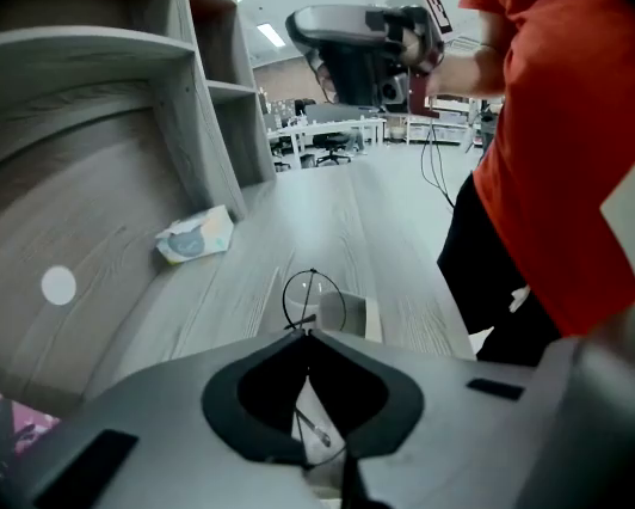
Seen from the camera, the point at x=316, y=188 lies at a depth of 42.4 cm.
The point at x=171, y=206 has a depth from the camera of 28.6 cm.
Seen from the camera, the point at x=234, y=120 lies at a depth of 40.2 cm.
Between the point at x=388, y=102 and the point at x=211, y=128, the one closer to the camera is the point at x=388, y=102.
